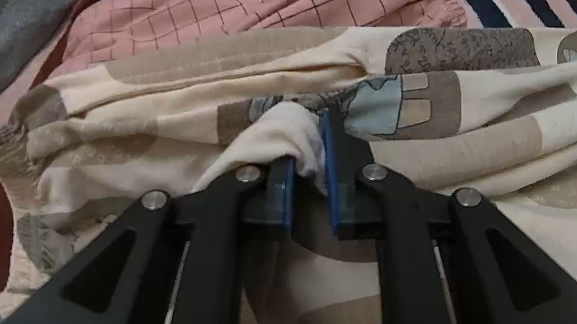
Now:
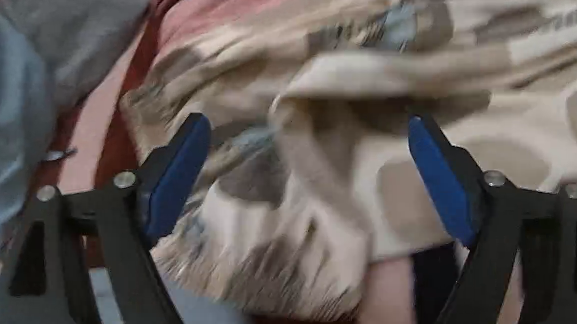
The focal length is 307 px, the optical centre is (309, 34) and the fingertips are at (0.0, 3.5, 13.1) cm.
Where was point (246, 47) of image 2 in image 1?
[121, 115]
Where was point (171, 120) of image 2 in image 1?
[38, 177]
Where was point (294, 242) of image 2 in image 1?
out of view
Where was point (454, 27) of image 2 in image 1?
[462, 122]
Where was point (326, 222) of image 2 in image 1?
out of view
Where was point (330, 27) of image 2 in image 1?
[262, 100]
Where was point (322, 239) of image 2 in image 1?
out of view
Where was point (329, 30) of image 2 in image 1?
[259, 103]
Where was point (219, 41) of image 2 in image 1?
[91, 92]
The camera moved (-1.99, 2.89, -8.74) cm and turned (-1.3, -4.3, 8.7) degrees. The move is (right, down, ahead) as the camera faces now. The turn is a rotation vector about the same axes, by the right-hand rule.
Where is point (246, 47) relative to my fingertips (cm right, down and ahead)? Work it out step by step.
Match in image 1: (121, 115)
Lens distortion: too large to triangulate
Depth by eye ≈ 19.4 cm
Right of the camera = (x - centre x) · depth / focal length = (246 - 309) · 19.4 / 307 = -4.0 cm
Down from the camera = (y - centre y) · depth / focal length = (47 - 34) · 19.4 / 307 = 0.8 cm
From the fingertips = (right, down, depth) - fingertips = (-4.0, 0.8, 19.4) - (0.0, 3.5, 13.1) = (-4.0, -2.7, 6.3) cm
Between the fingers? no
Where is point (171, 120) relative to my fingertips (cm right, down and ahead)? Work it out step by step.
Match in image 1: (38, 177)
Lens distortion: too large to triangulate
Depth by eye ≈ 19.3 cm
Right of the camera ≈ -9.7 cm
Down from the camera ≈ 6.0 cm
From the fingertips = (right, down, depth) - fingertips = (-9.7, 6.0, 19.3) - (0.0, 3.5, 13.1) = (-9.7, 2.5, 6.2) cm
Between the fingers? no
